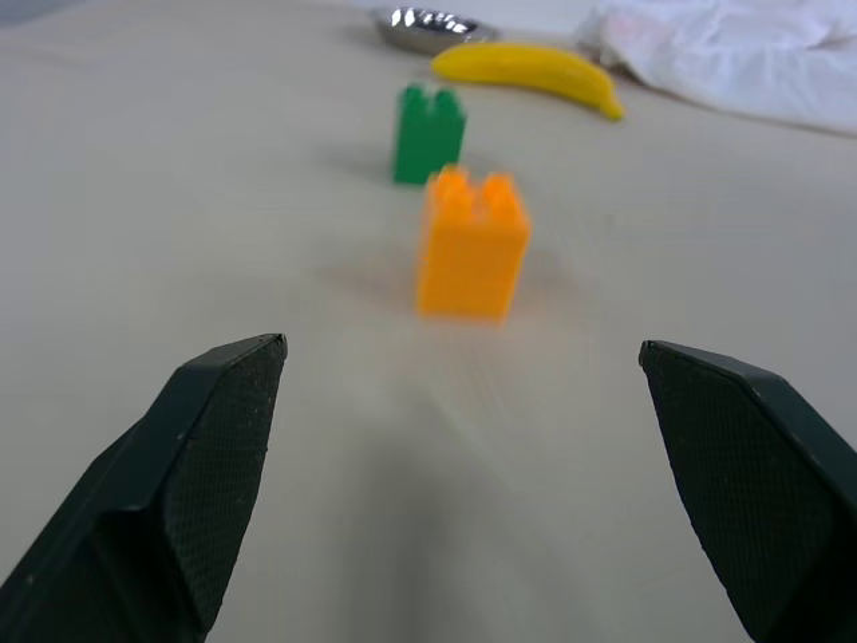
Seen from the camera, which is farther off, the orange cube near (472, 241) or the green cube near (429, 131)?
the green cube
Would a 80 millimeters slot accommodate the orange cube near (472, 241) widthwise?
yes
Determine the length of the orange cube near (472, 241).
52 millimeters
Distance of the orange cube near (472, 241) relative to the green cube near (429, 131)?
115 millimeters
